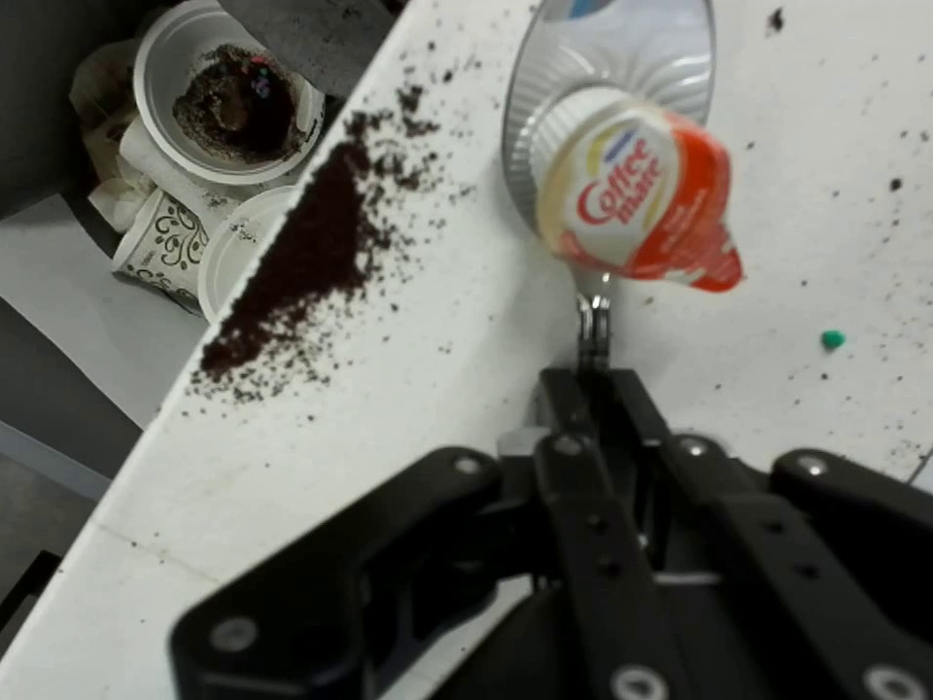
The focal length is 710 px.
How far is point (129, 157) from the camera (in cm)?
61.4
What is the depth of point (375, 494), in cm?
11.2
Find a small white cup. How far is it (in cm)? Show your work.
Pixel: (160, 251)
Opposite edges: (154, 286), (190, 211)
Span in pixels = √((190 − 154)² + (286 − 211)²) = 83 px
True span ≈ 7.6 cm
Distance = focal length × true span ÷ span in pixels = 710 × 7.6 ÷ 83 = 65.0 cm
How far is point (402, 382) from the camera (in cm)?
16.9
